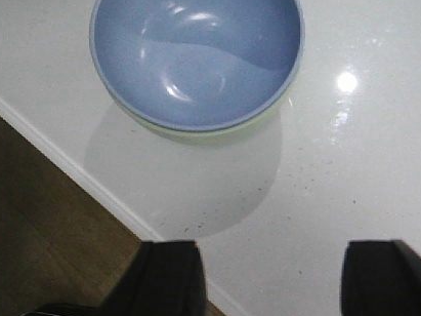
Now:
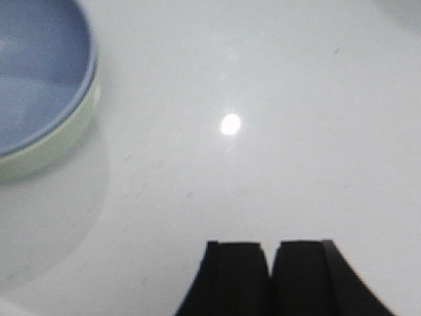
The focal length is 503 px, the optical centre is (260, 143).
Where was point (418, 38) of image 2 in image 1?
out of view
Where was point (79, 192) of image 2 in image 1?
[253, 171]
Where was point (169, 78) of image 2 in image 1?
[354, 78]
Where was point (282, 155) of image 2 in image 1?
out of view
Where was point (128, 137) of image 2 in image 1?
[305, 129]
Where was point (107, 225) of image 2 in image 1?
[273, 209]
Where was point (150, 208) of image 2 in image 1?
[314, 204]
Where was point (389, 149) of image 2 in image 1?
out of view
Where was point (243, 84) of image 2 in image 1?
out of view
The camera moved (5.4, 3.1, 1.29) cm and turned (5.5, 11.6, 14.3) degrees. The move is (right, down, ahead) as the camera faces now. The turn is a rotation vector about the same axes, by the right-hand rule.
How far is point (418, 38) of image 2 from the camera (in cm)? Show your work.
In image 1: out of view, so can't triangulate
Estimated depth ≈ 42.5 cm
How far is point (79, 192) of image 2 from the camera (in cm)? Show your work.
In image 1: (253, 171)
Lens distortion: small
Without the rotation = (253, 171) rotated by (-5.5, -11.6, -14.3) degrees = (163, 235)
Shift in x = 163 - 79 = 84 px
Pixels from centre = 163 - 260 = -97 px
Depth = (focal length × move right - pixels from centre × move ahead) / shift = (503 × 5.4 - (-97) × 1.29) / 84 = (2716.2 - (-125.13)) / 84 = 2841.33 / 84 = 33.8 cm
